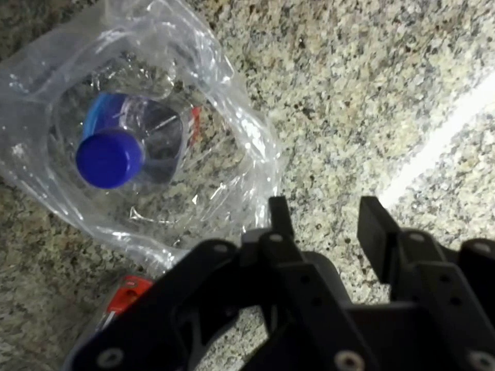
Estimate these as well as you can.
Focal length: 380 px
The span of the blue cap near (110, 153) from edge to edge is 3 centimetres.
